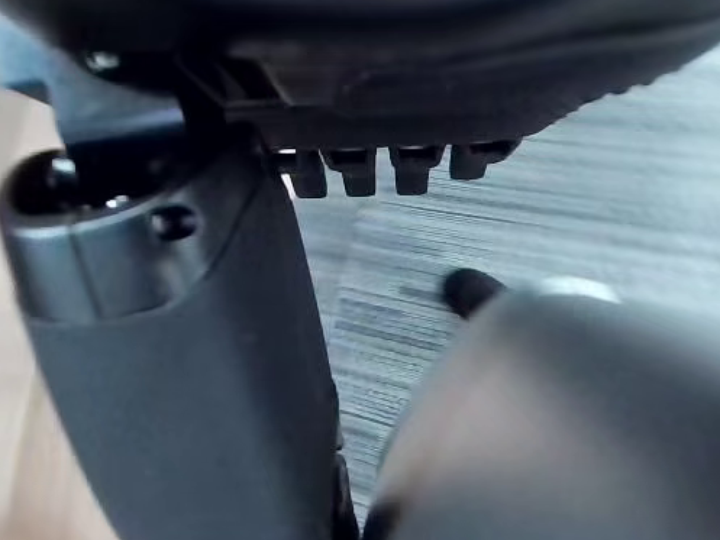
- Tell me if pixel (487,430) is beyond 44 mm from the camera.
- yes
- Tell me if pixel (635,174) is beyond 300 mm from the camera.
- yes
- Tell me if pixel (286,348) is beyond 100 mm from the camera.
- no
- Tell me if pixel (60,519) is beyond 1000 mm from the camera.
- no
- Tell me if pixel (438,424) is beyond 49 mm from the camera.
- yes
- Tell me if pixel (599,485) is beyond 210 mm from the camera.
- no
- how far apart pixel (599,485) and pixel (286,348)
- 70 mm
